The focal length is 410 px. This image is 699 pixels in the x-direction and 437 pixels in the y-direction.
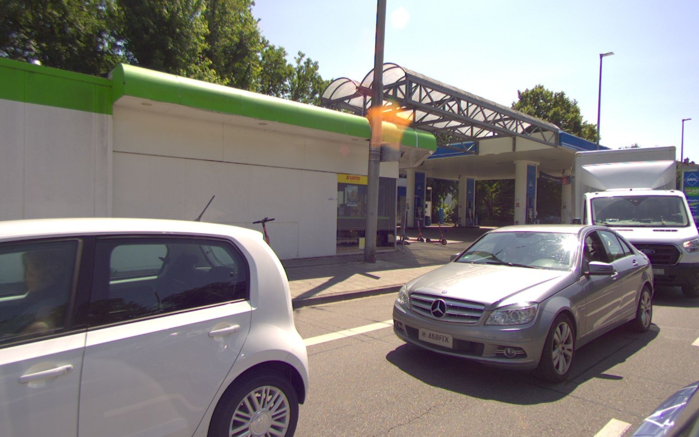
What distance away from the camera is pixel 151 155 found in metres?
8.66

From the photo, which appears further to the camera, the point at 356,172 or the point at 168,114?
the point at 356,172

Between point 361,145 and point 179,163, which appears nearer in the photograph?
point 179,163

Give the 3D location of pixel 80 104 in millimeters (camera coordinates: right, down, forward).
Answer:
(-5097, -2085, 7535)

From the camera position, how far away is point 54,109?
23.8 ft

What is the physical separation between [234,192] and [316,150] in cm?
280

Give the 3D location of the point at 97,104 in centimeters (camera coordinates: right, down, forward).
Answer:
(-489, -211, 772)

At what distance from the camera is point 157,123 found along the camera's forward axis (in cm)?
870

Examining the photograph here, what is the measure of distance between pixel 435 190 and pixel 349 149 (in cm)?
4081

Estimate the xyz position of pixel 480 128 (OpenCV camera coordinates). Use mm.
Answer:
(7437, -4938, 24037)

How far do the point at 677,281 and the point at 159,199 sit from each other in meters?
10.3

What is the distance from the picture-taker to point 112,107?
805cm

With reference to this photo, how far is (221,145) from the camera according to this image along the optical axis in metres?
9.73

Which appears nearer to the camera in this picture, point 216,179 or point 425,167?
point 216,179

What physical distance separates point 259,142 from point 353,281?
4215mm

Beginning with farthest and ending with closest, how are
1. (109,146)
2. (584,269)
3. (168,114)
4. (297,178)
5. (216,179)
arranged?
(297,178), (216,179), (168,114), (109,146), (584,269)

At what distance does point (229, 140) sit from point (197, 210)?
180 cm

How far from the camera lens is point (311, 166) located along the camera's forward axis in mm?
11599

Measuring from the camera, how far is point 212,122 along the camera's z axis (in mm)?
9559

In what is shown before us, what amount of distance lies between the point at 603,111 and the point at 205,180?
23.3 m

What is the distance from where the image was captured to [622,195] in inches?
379

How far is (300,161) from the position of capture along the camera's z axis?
11317 millimetres

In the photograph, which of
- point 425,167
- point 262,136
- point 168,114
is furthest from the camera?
point 425,167
